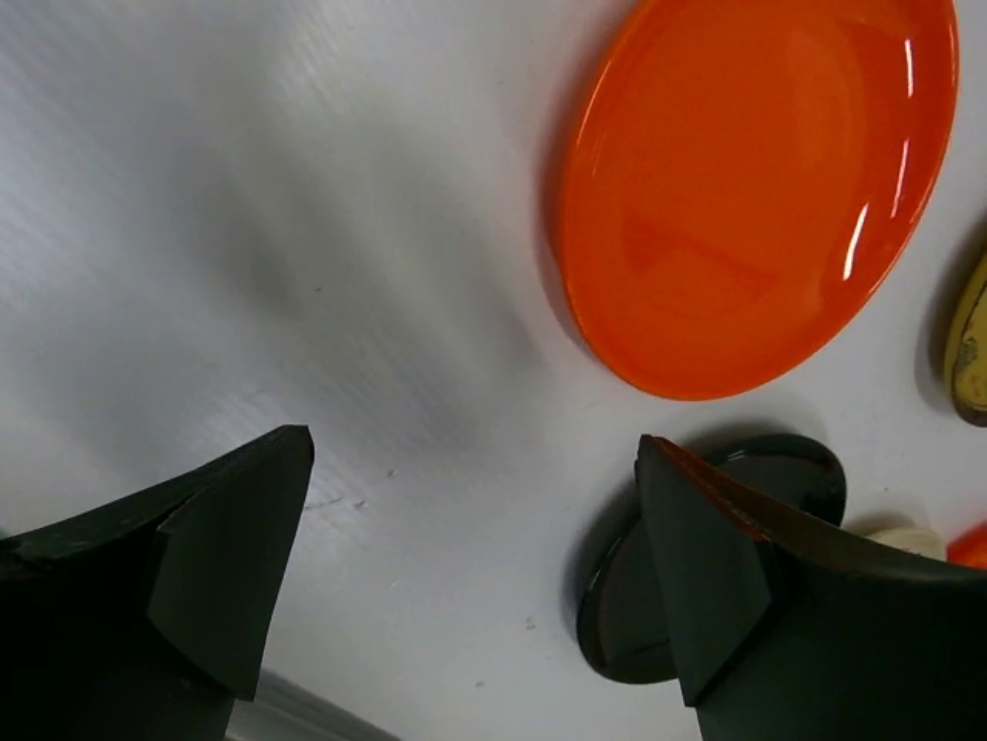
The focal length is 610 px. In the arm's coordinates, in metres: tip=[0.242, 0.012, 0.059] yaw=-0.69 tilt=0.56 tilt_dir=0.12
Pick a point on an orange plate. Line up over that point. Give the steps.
Orange plate: at (756, 155)
Where the gripper would land: (410, 358)
Gap right in the picture ≈ 0.120 m
Gap up in the picture ≈ 0.055 m
Picture right, in the arm's axes = (cos(yaw), sin(yaw)) = (cos(-0.69), sin(-0.69)) = (0.771, -0.637)
Picture up, in the arm's axes = (-sin(yaw), cos(yaw)) = (0.637, 0.771)
Move = gap right * picture right + gap up * picture up = 0.120 * (0.771, -0.637) + 0.055 * (0.637, 0.771) = (0.128, -0.034) m
New position = tip + move = (0.242, 0.012) + (0.128, -0.034) = (0.370, -0.022) m
Distance to move = sqrt(0.128^2 + (-0.034)^2) = 0.132 m
Lined up already (within 0.02 m)? 0.132 >= 0.02, so no
